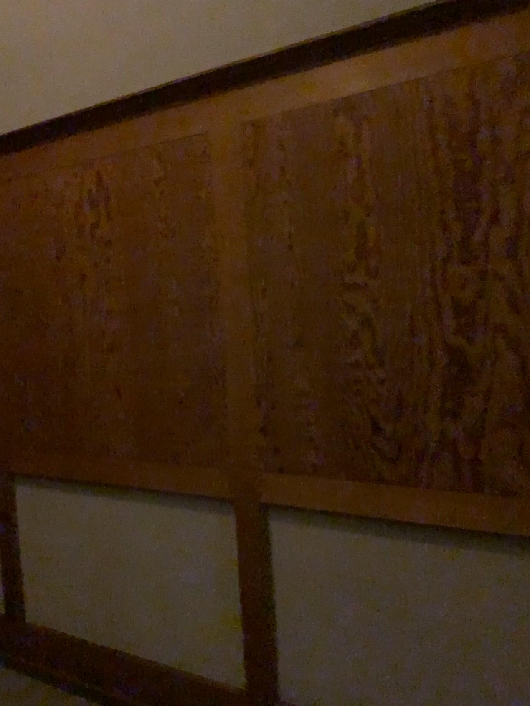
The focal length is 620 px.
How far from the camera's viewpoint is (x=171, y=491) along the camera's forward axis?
2.22 meters

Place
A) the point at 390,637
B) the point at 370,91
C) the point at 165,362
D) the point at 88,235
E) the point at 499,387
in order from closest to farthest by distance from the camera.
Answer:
the point at 499,387 < the point at 370,91 < the point at 390,637 < the point at 165,362 < the point at 88,235

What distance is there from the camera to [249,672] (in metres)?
2.11

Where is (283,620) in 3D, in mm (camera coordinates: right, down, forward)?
(62, 870, 2028)

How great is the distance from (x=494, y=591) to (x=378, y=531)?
341 mm

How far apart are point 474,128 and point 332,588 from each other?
1389mm

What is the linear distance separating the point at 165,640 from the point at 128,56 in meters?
2.12

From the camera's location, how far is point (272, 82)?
72.8 inches

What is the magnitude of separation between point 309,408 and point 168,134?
104 cm

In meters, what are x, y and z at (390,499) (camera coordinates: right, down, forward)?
(0.36, 0.42, 1.77)

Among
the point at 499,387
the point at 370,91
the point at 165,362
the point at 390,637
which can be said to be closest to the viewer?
the point at 499,387

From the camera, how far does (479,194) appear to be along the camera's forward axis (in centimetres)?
157

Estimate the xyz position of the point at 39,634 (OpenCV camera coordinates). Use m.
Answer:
(-0.96, 1.20, 2.65)

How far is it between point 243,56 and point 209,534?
1.59 metres

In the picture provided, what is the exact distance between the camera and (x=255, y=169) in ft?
6.26

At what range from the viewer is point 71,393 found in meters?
2.42

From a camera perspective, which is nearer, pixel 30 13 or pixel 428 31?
pixel 428 31

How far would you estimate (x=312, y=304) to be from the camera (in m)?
1.85

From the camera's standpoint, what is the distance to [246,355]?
78.3 inches

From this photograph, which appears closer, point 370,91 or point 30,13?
point 370,91

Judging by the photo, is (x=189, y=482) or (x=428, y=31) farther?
(x=189, y=482)

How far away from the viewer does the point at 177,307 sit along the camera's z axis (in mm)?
2109

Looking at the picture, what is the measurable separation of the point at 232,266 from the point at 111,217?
56 centimetres
